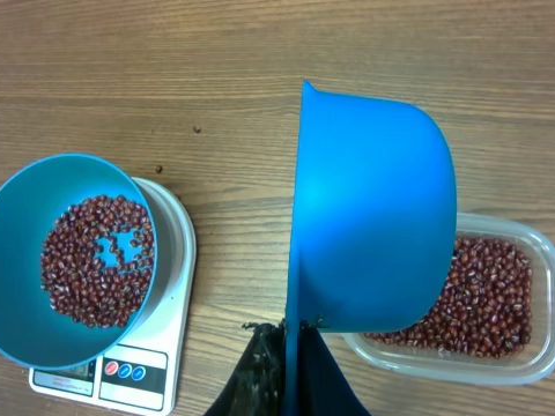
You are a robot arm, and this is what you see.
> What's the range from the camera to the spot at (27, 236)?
roughly 0.352 m
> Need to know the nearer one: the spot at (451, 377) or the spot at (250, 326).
the spot at (451, 377)
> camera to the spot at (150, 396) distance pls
roughly 0.354 m
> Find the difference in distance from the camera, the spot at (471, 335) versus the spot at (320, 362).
roughly 0.213 m
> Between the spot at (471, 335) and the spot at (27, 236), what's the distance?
roughly 0.392 m
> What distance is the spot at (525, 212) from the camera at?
roughly 0.328 m
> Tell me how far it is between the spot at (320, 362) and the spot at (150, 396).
roughly 0.344 m
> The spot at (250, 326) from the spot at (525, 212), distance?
roughly 0.276 m
